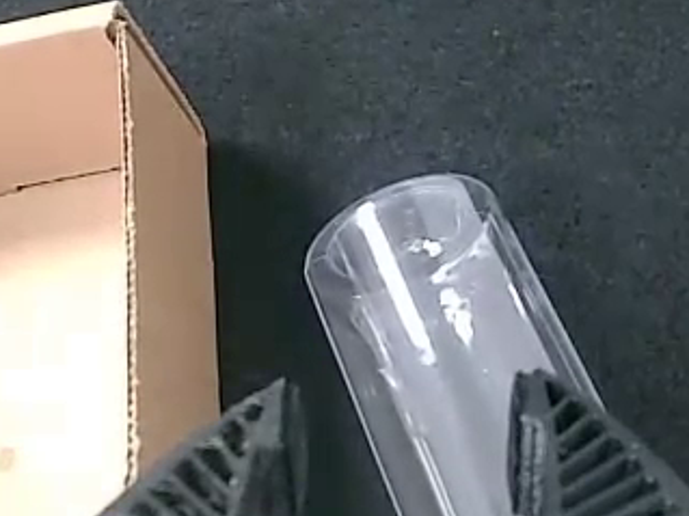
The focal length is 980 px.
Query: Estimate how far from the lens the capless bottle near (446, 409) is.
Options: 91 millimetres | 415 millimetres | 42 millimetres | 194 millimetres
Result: 194 millimetres
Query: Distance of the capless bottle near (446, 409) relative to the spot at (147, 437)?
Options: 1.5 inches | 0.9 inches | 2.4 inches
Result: 2.4 inches
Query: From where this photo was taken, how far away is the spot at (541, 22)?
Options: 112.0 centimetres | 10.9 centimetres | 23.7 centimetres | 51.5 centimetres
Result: 23.7 centimetres
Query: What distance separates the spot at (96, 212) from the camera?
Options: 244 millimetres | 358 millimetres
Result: 244 millimetres
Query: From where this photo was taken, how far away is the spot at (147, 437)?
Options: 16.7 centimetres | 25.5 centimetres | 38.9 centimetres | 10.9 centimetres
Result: 16.7 centimetres
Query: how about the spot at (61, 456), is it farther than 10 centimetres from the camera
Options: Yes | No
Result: Yes
